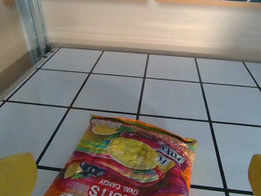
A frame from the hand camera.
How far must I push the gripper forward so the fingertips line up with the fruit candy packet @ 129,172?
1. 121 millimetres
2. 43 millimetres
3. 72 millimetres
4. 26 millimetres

3

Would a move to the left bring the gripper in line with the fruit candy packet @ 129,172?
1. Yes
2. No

1

